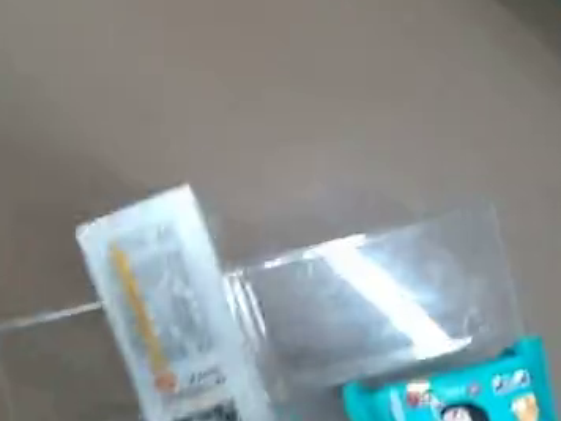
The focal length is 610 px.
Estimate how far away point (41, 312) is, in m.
0.49
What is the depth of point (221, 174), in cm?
47.9
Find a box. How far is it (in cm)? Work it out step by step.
Location: (189, 371)
Endpoints: (133, 381), (244, 337)
Size in the image = √((244 − 133)² + (381 − 337)²) = 119 px
Real size ≈ 3.5 cm
Depth = focal length × real size / size in the image = 610 × 3.5 / 119 = 17.9 cm
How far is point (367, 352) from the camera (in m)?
0.34
